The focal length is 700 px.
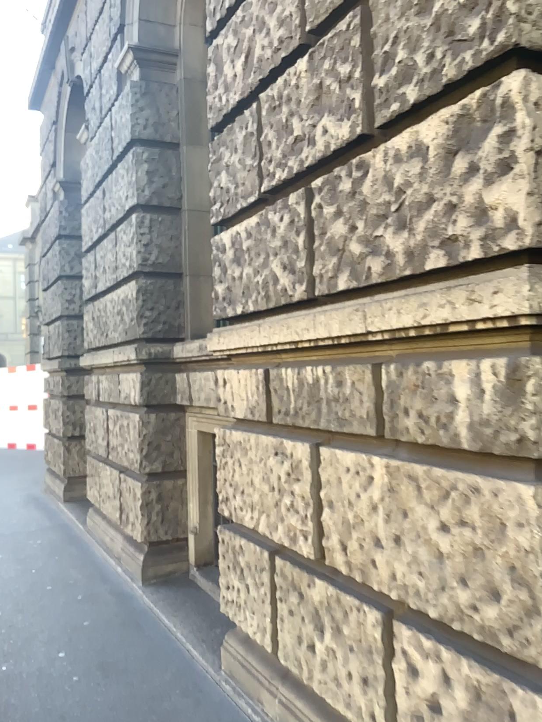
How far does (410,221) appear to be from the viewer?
2118 millimetres

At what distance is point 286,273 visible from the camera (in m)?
2.92

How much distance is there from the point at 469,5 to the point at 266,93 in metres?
1.36

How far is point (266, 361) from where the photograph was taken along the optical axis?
315 centimetres

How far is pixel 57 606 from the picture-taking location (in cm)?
482

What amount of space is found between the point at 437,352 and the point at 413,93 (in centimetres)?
78

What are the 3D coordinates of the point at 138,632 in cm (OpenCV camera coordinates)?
(-79, 164, 427)

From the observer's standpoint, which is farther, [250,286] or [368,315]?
[250,286]

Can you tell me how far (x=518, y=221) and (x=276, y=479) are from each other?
5.52ft

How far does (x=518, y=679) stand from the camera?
180 centimetres

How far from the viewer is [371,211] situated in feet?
7.63

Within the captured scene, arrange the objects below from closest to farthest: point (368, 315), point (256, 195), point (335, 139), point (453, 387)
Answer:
point (453, 387) → point (368, 315) → point (335, 139) → point (256, 195)

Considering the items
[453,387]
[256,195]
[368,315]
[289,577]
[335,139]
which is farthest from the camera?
[256,195]

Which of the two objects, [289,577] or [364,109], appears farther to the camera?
[289,577]

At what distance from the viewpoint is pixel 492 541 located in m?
1.83

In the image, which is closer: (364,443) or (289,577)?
(364,443)

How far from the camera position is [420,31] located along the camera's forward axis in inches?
80.6

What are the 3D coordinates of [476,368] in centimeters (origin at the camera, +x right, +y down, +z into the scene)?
(55, 2, 189)

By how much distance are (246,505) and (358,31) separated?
2157 mm

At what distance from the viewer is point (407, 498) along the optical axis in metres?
2.14

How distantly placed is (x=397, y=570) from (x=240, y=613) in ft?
4.93

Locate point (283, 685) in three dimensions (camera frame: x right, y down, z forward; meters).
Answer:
(0.05, 1.40, 3.07)

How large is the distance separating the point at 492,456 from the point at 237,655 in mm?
2231
